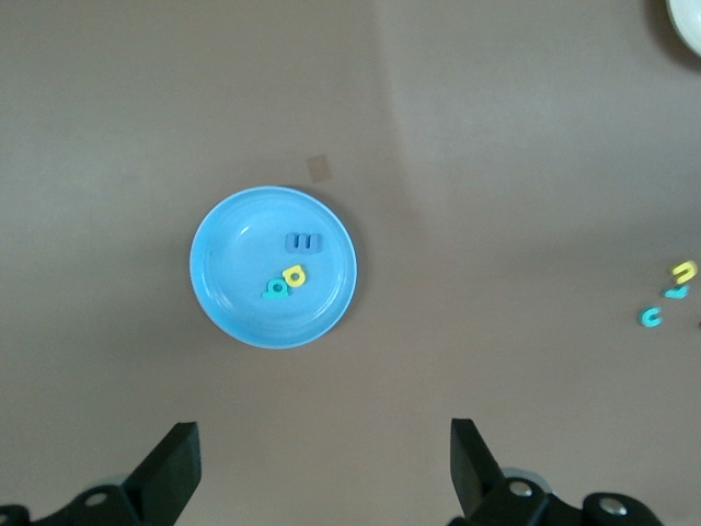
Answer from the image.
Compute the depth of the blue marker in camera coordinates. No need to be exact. can't see any blue marker
